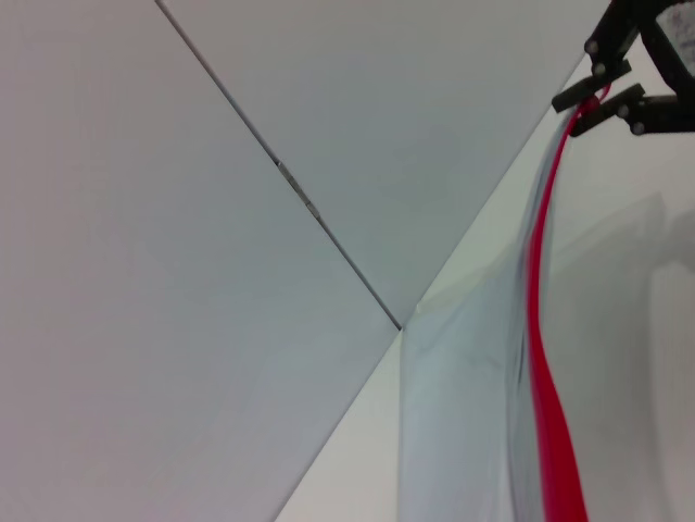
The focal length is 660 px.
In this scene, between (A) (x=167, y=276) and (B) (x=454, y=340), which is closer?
(A) (x=167, y=276)

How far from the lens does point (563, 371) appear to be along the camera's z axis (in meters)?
0.377

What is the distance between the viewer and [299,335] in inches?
16.18

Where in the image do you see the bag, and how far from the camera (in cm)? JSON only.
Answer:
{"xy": [456, 413], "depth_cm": 39.5}

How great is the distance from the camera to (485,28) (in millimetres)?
490

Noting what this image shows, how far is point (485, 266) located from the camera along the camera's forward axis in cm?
47.4

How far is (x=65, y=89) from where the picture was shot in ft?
0.982

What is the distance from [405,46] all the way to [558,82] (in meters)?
0.199

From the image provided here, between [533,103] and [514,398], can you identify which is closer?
[514,398]

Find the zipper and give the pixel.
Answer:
(540, 360)

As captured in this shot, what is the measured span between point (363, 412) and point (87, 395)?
0.595 ft

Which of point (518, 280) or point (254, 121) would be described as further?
point (518, 280)

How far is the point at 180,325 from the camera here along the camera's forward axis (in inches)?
13.93

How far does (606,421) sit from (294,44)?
0.263m

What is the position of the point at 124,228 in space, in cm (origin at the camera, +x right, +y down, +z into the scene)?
(-10.6, -1.7, 32.6)

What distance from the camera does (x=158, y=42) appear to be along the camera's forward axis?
0.324 metres

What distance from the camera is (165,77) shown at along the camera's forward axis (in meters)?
0.328

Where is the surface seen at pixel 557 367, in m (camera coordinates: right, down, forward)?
(0.124, 0.059, 0.381)

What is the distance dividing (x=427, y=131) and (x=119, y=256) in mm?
235
